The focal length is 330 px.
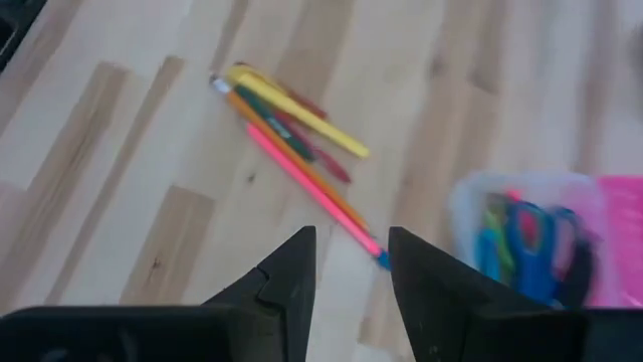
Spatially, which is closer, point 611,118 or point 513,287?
point 513,287

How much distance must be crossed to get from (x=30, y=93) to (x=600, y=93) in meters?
0.542

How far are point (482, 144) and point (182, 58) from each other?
0.931 ft

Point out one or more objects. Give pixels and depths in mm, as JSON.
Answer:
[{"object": "loose pencils", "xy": [291, 151], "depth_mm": 271}]

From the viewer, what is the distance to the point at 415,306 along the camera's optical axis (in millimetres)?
83

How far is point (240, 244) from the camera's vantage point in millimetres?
253

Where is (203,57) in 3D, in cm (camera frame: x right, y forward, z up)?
(-10.1, 27.5, 10.6)

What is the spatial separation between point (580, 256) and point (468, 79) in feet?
0.618

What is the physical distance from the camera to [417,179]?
0.294 metres

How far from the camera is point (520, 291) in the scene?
269 millimetres

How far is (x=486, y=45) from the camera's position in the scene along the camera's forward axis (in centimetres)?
34.1

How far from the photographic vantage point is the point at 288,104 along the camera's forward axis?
27.5 cm

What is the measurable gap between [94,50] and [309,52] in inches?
6.88

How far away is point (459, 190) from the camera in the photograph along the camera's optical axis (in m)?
0.281

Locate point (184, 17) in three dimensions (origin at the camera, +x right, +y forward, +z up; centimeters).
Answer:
(-11.9, 27.8, 14.2)

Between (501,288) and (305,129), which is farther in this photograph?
(305,129)

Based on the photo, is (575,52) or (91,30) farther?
(575,52)

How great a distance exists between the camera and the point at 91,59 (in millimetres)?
256
